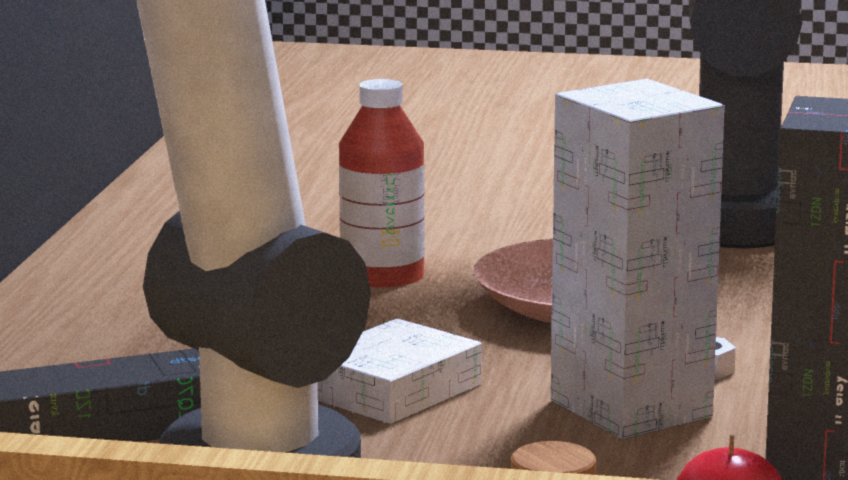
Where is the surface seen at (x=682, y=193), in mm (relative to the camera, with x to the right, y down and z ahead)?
(150, -27, 1393)

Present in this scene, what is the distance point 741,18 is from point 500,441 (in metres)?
0.451

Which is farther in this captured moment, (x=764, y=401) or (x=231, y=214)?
(x=764, y=401)

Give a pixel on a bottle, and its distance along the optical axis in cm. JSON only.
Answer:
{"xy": [383, 187], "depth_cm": 166.3}

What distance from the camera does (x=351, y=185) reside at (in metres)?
1.671

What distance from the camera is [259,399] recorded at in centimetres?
129.7

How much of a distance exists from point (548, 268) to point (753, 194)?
188 mm

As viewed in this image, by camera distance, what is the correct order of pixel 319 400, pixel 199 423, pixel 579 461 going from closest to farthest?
pixel 579 461 → pixel 199 423 → pixel 319 400

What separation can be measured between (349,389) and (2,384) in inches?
8.17

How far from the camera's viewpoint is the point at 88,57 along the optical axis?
73.56 inches

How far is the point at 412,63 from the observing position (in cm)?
232.6

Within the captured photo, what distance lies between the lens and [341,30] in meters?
2.401

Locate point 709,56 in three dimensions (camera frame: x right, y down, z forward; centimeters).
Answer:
(20.5, -13.2, 173.3)

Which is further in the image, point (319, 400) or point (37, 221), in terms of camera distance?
point (37, 221)

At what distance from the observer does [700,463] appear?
1.254 m

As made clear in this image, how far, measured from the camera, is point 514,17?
236.4 centimetres

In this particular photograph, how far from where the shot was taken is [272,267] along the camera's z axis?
1255mm

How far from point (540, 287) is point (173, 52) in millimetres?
508
